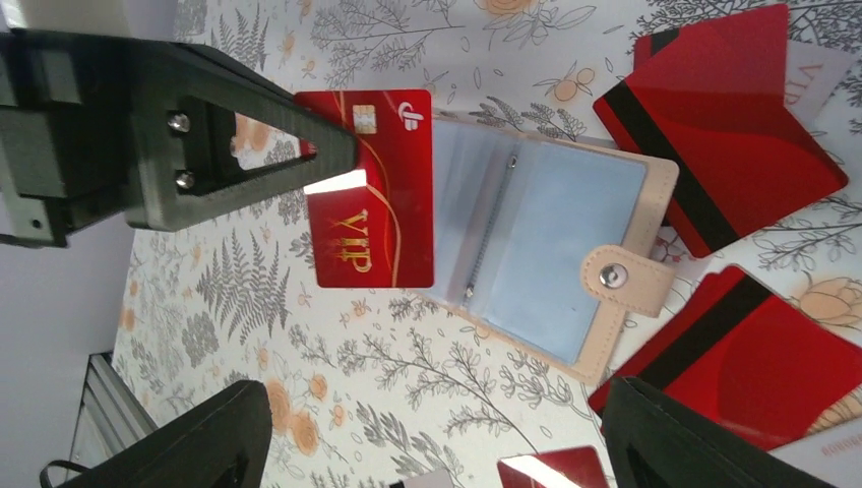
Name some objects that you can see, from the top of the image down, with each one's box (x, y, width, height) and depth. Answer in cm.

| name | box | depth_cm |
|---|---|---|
| white card | [785, 41, 71, 86] | 15.8 |
| beige card holder | [420, 131, 258, 253] | 16.5 |

